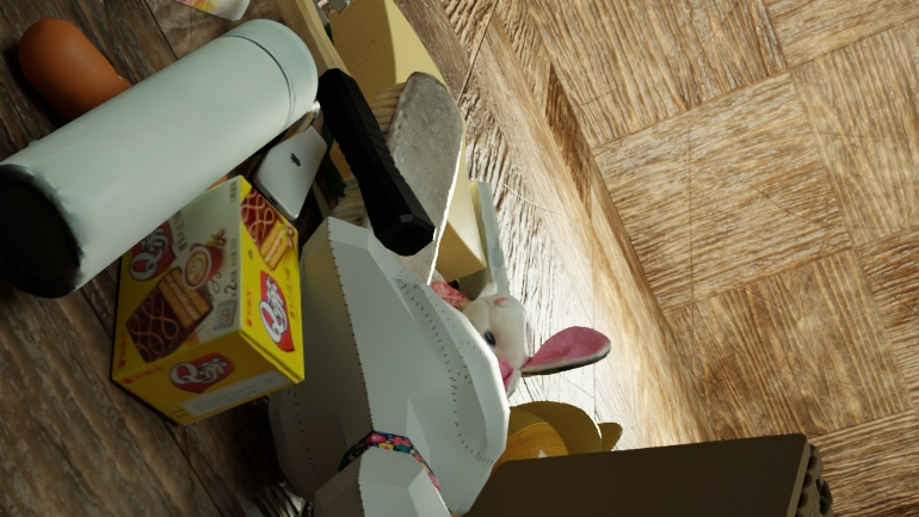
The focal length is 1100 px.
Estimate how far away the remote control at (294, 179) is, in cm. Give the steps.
Edges: (315, 128), (278, 211)
Real size across the view ≈ 7.2 cm
Apparent size = √((315 - 278)² + (211 - 128)²) = 91 px
Depth = focal length × real size / apparent size = 1100 × 7.2 / 91 = 87.0 cm
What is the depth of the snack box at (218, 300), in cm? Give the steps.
Edges: (207, 189), (207, 418)
Real size across the view ≈ 12.3 cm
Apparent size = 418 - 189 = 229 px
Depth = focal length × real size / apparent size = 1100 × 12.3 / 229 = 59.1 cm
